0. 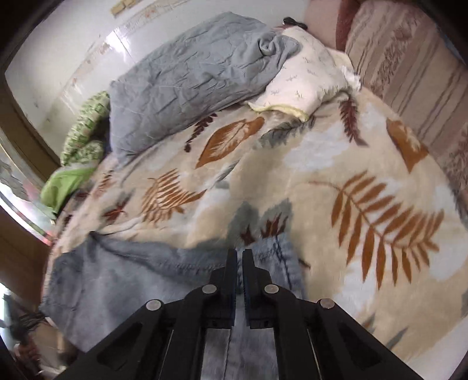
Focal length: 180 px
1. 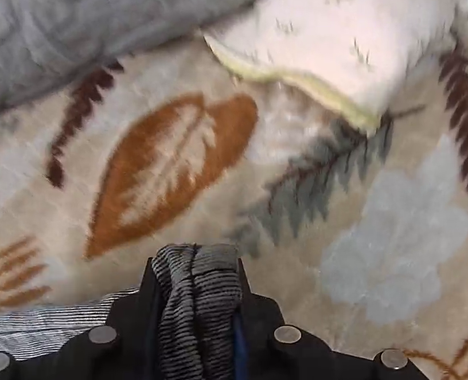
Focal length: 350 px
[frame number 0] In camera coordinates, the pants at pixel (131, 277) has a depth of 21.4 centimeters.
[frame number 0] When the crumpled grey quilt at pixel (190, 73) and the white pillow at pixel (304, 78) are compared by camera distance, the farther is the crumpled grey quilt.
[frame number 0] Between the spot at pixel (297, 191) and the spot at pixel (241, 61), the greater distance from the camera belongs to the spot at pixel (241, 61).
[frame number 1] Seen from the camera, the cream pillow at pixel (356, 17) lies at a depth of 22.8 centimeters.
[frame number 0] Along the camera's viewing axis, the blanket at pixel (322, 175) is 21.8 centimeters out.
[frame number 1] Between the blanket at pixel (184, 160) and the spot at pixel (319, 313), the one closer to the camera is the spot at pixel (319, 313).
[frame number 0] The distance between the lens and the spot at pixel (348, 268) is 14.6 centimeters.
